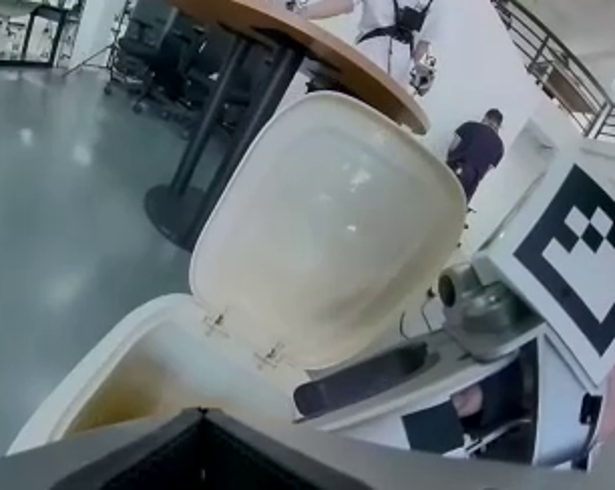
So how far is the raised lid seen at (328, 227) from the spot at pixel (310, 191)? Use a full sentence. The straight-line distance between the raised lid seen at (328, 227) and the spot at pixel (310, 191) is 3.5 centimetres.
